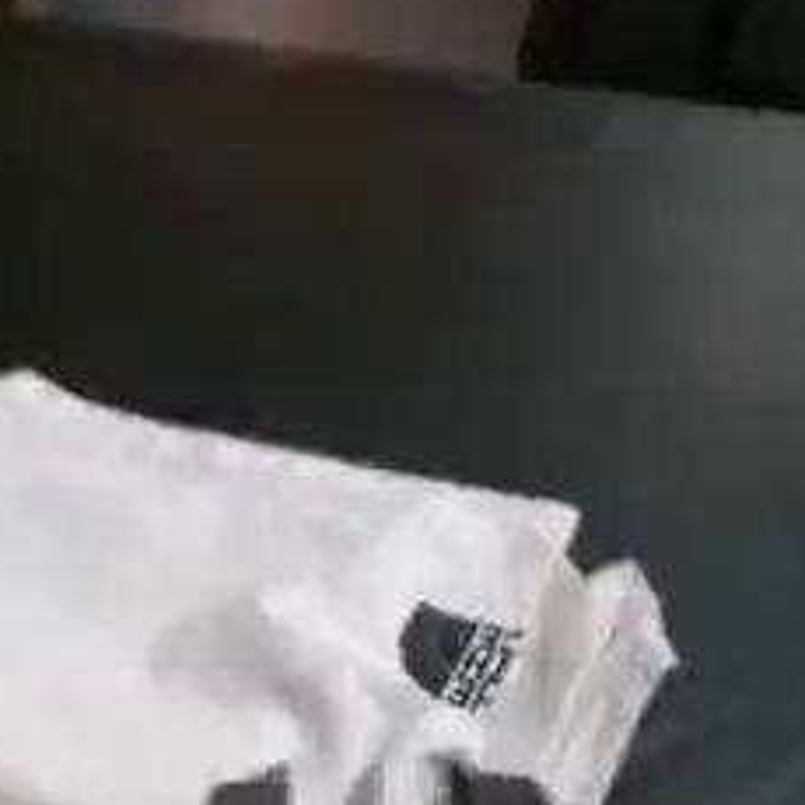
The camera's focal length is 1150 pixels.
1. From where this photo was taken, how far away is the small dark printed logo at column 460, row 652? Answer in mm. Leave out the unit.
260
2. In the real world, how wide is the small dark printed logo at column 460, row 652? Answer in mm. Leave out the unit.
24
